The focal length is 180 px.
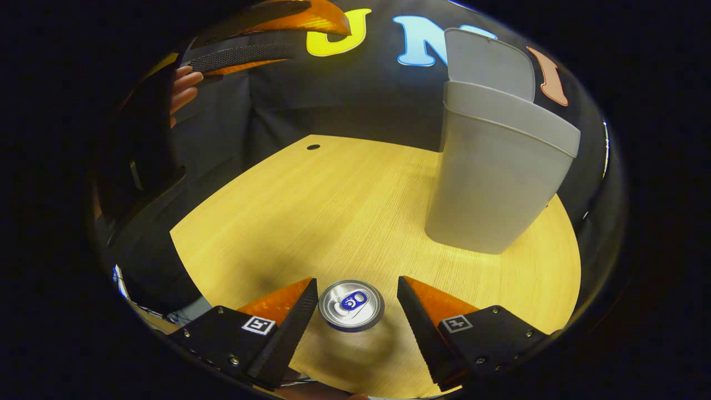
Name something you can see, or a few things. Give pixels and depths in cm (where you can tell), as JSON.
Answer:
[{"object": "pop can", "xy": [351, 304]}, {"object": "bin", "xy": [497, 177], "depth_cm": 16.6}, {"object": "wooden desk", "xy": [333, 205], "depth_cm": 40.1}]

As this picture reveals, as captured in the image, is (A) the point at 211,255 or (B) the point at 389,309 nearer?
(B) the point at 389,309

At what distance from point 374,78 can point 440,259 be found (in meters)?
0.61

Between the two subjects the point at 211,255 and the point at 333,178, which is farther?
the point at 333,178

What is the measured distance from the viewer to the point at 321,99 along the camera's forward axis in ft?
1.90

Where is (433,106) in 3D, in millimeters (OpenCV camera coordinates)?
(236, -347, 436)

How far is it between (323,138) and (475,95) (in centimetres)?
70.2

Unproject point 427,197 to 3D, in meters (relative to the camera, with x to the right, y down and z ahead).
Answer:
(0.170, -0.021, 0.409)

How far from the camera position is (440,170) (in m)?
0.24

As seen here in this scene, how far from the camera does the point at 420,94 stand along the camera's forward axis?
422 mm

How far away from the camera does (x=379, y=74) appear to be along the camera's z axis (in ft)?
1.38

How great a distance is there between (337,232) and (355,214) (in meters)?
0.06

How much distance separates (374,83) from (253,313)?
664 millimetres

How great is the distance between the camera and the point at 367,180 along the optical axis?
469mm

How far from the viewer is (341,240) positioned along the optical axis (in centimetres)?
32.8

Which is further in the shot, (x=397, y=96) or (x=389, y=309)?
(x=397, y=96)

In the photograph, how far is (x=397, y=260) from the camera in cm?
28.8

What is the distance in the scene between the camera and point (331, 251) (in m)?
0.31
